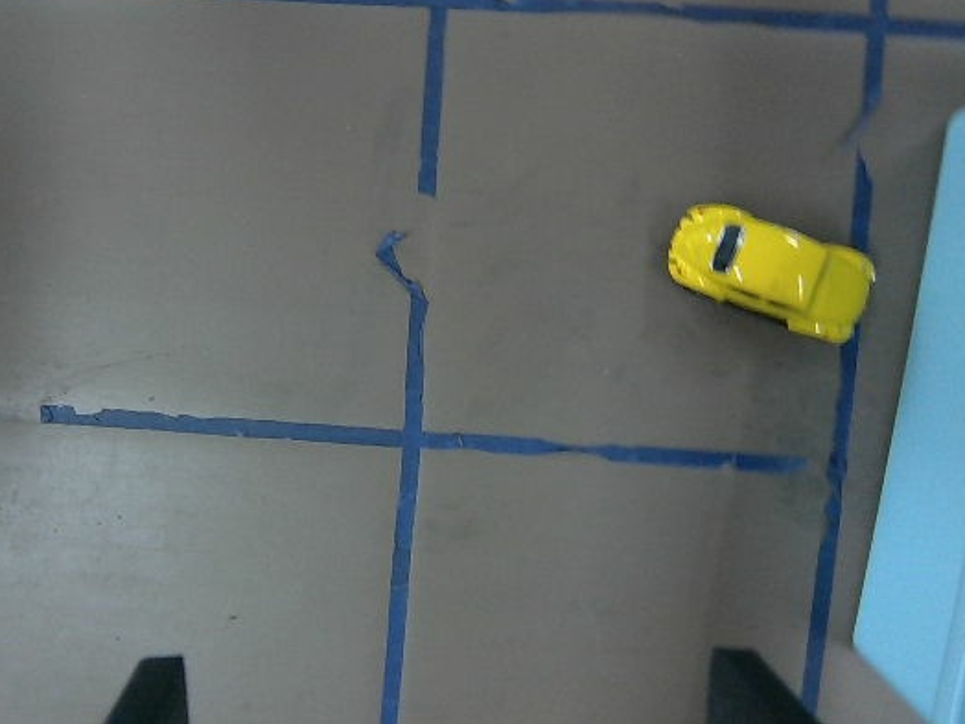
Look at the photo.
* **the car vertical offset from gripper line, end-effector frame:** Up 8.5 centimeters
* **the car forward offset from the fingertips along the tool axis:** 28.3 centimeters
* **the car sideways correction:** Right 17.2 centimeters
